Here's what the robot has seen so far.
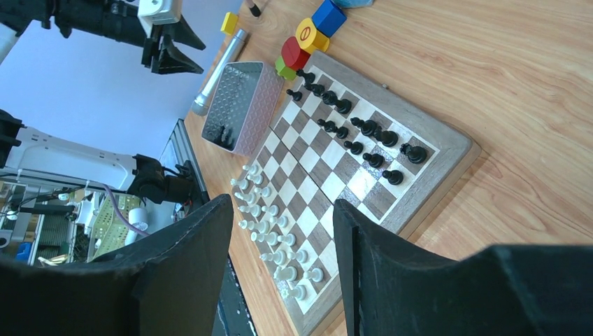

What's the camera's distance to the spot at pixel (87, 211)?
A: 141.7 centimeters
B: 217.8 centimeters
A
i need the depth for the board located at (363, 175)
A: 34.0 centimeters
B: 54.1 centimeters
A
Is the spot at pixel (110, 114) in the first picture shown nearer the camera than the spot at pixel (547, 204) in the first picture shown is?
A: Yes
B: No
B
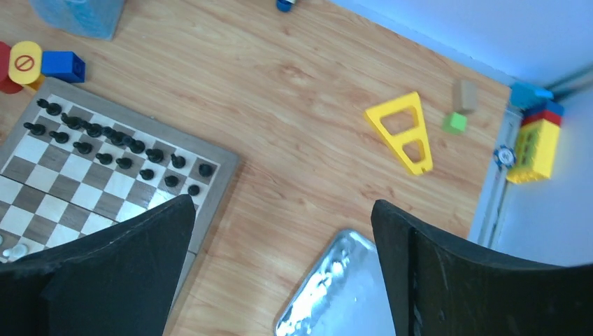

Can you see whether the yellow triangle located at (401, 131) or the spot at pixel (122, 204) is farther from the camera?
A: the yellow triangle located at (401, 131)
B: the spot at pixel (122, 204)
A
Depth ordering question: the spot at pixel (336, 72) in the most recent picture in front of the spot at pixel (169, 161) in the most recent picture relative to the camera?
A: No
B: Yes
A
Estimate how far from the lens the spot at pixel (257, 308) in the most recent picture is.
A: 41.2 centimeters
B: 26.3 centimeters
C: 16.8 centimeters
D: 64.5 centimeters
A
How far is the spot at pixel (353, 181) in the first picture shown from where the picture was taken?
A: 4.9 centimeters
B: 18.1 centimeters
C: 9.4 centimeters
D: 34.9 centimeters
D
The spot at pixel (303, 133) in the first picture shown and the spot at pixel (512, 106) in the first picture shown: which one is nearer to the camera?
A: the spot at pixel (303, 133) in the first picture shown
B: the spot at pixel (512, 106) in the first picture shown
B
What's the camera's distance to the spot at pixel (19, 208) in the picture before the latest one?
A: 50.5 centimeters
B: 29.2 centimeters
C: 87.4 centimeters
C
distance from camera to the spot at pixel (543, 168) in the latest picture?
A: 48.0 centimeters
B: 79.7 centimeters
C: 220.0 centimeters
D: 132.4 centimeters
A
